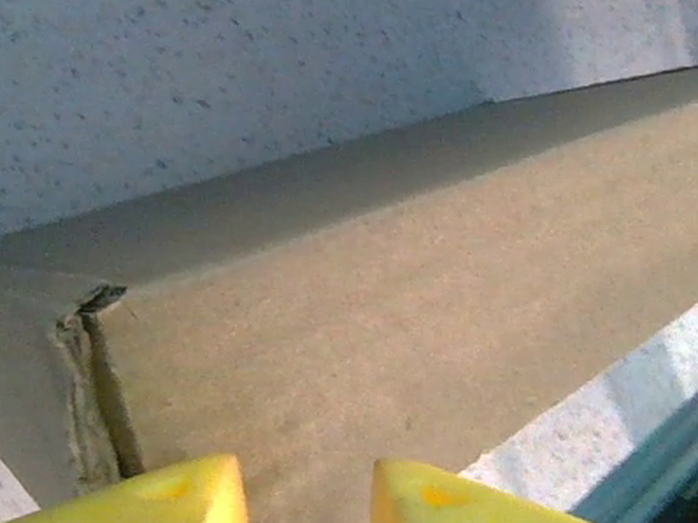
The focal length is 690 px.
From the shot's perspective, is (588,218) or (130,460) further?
(588,218)

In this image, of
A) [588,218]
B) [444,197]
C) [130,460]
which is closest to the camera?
[130,460]

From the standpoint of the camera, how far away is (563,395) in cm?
13.7

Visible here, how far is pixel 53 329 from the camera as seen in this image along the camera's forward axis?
82mm

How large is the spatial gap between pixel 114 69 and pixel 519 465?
29.5 centimetres

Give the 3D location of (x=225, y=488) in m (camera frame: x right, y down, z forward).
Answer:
(-0.015, 0.028, 0.083)

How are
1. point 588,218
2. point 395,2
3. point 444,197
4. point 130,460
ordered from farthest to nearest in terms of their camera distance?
point 395,2 → point 588,218 → point 444,197 → point 130,460

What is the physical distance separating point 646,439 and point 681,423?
0.155 feet

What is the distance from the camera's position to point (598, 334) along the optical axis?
14.4 cm

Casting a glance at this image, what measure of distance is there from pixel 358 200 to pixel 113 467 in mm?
56

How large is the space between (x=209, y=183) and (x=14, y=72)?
0.076m

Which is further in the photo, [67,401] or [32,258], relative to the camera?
[32,258]

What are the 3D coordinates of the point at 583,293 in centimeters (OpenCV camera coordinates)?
(4.6, 0.6, 14.0)

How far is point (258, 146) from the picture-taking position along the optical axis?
0.282 meters

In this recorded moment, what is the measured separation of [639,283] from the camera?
0.154m

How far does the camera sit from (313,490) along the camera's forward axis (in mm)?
100

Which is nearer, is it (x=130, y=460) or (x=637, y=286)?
(x=130, y=460)

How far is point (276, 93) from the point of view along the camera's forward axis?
11.30 inches

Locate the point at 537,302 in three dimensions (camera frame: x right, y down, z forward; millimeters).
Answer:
(35, 8, 130)

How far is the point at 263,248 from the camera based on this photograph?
0.093 meters

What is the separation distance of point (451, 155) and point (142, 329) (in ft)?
0.320

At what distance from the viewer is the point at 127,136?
24.6 centimetres
